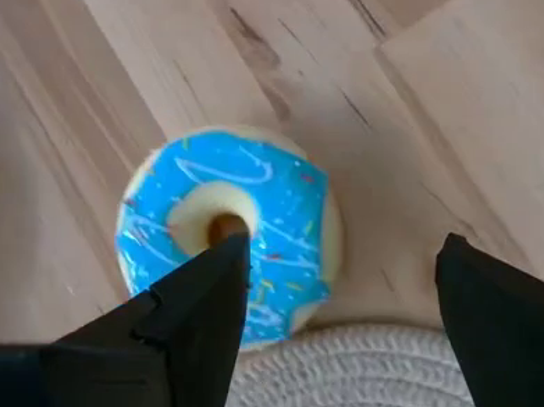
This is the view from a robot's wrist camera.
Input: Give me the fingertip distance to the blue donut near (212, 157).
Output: 6.6 cm
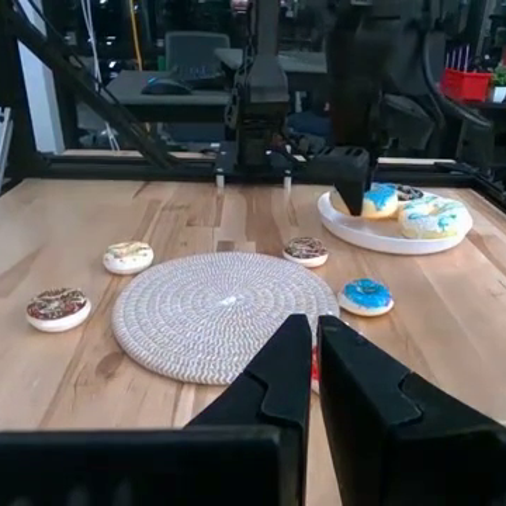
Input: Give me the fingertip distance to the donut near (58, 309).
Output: 32.5 cm
